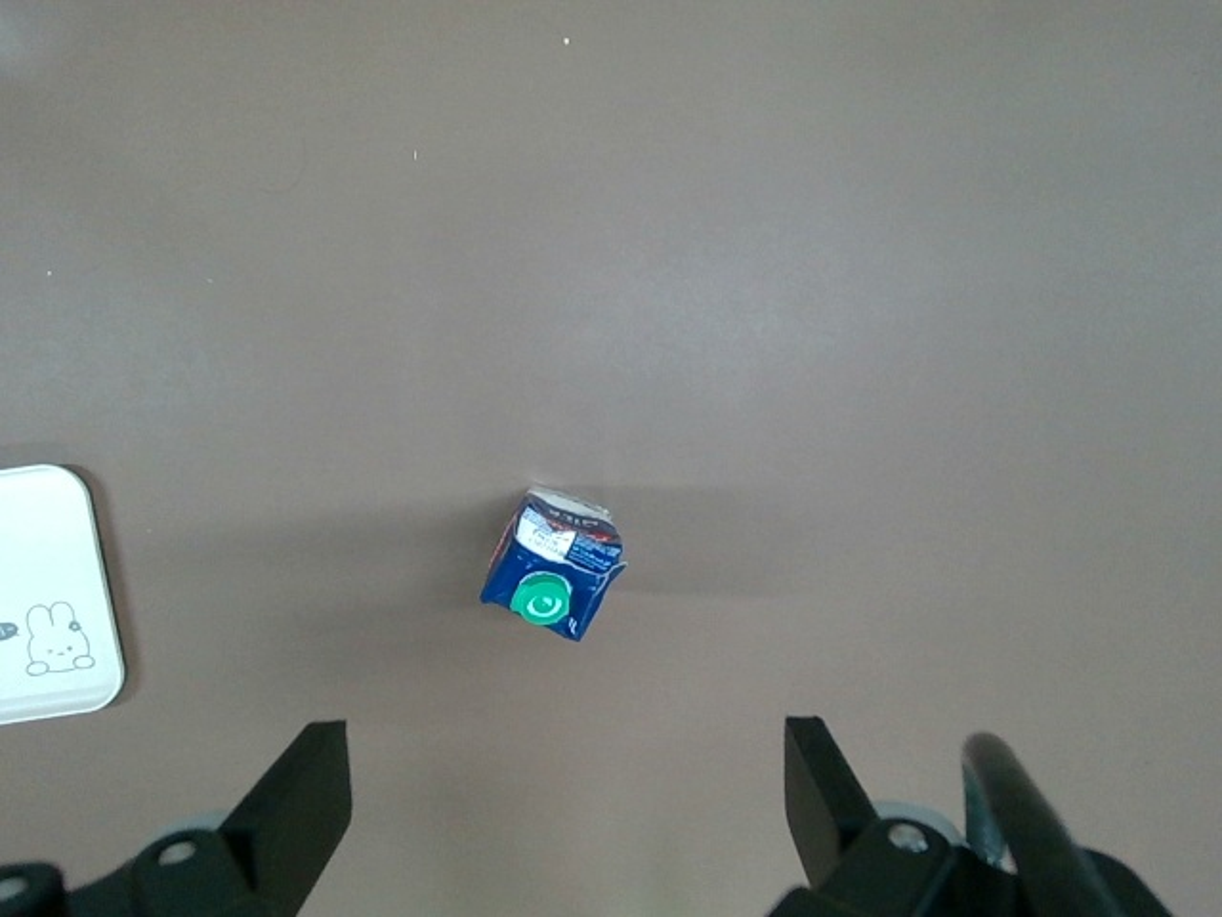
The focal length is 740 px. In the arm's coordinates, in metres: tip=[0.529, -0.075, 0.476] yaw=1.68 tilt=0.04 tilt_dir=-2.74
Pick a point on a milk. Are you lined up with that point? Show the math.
Milk: at (554, 566)
Where the gripper would land: (604, 487)
Offset right in the image ≈ -0.027 m
Offset up in the image ≈ -0.024 m
Image right, in the arm's axes = (cos(yaw), sin(yaw)) = (cos(1.68), sin(1.68)) = (-0.109, 0.994)
Image up, in the arm's axes = (-sin(yaw), cos(yaw)) = (-0.994, -0.109)
Move = offset right × image right + offset up × image up = -0.027 × (-0.109, 0.994) + (-0.024) × (-0.994, -0.109) = (0.027, -0.024) m
Goal = tip + move = (0.529, -0.075) + (0.027, -0.024) = (0.556, -0.099) m
Distance to move = √(0.027² + (-0.024)²) = 0.036 m
Lined up (within 0.02 m)? 0.036 ≥ 0.02, so no
